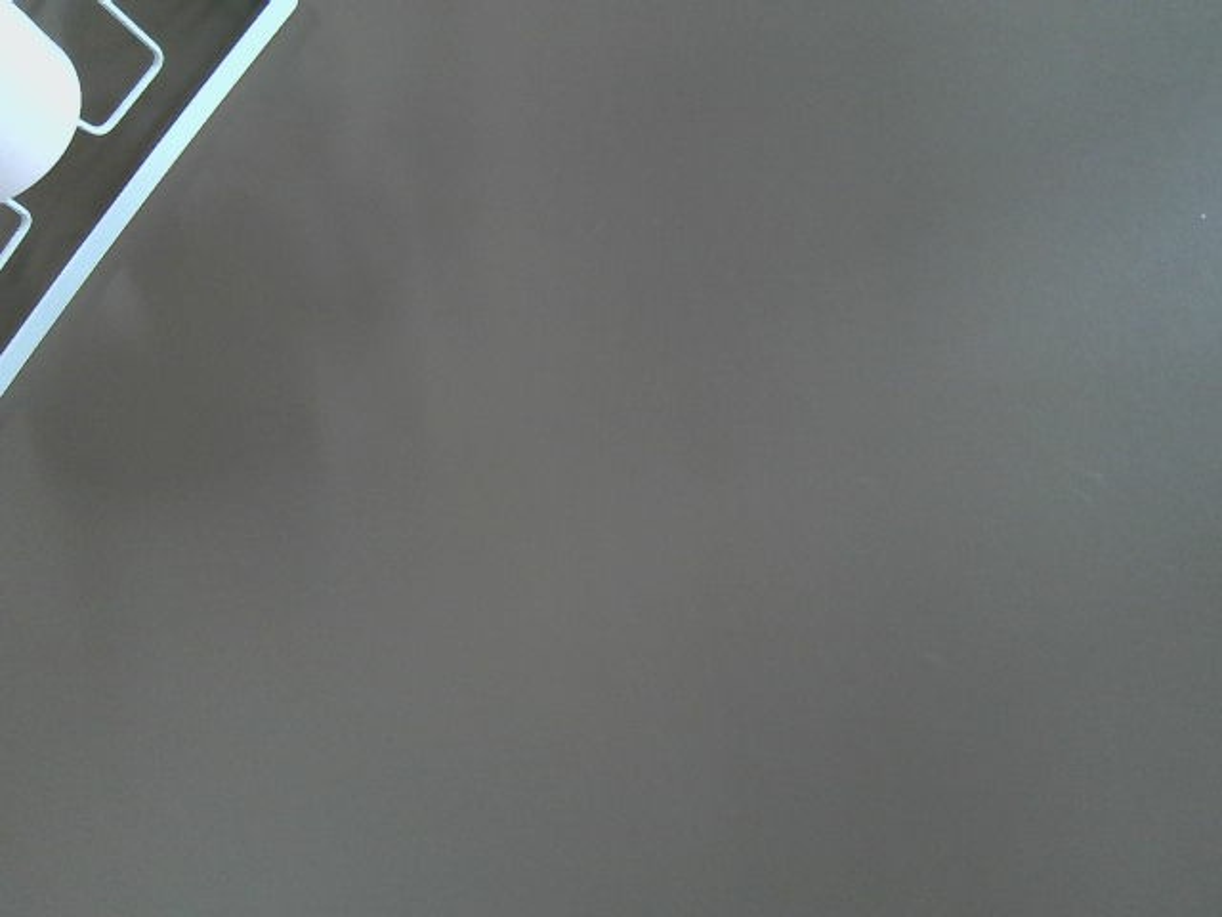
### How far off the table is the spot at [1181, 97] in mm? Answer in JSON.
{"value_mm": 0}

